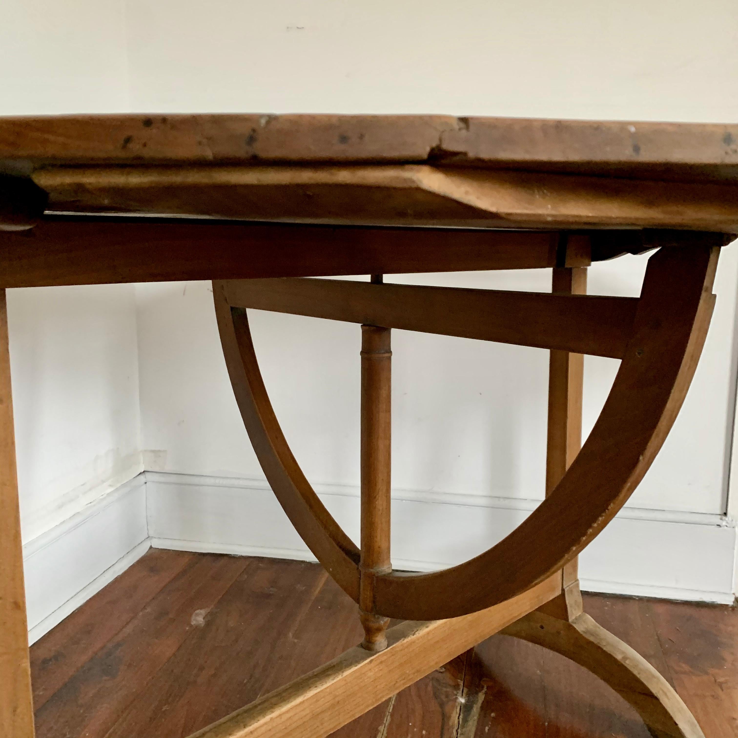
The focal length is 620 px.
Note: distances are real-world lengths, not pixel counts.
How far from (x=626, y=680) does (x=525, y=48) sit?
1028 mm

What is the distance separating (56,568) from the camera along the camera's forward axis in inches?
43.3

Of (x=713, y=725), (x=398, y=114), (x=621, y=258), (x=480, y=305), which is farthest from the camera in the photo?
(x=621, y=258)

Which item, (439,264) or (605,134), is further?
(439,264)

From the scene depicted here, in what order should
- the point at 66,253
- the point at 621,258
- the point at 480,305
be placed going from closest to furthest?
1. the point at 66,253
2. the point at 480,305
3. the point at 621,258

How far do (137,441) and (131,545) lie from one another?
222mm

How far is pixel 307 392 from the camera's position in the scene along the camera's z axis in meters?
1.29

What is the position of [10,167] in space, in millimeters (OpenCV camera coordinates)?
(-169, -95, 292)

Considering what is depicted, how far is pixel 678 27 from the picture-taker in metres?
1.05

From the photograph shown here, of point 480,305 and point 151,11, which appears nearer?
point 480,305

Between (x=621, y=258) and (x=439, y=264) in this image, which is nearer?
(x=439, y=264)

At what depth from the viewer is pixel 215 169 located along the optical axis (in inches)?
10.8

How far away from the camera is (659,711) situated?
2.65 feet

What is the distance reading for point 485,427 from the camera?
1.22m

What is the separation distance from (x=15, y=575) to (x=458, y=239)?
0.52m

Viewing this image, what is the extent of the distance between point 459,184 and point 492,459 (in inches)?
39.7

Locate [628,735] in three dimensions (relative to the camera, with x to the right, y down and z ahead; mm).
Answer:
(351, 496, 837)

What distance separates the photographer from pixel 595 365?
3.82 ft

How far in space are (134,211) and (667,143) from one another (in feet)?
0.98

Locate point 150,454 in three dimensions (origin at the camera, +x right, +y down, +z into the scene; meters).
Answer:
(-0.49, 0.19, 1.38)

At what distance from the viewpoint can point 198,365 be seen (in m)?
1.33

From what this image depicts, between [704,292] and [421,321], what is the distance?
0.30 metres

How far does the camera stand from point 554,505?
516 mm
